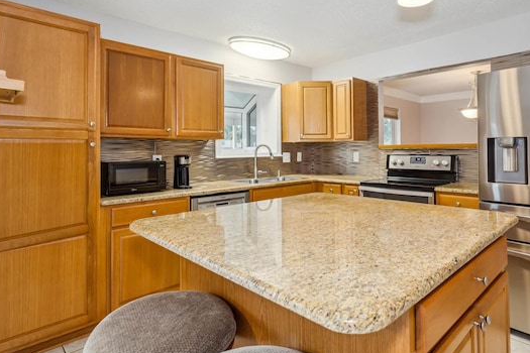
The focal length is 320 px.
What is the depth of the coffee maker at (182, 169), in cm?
294.3
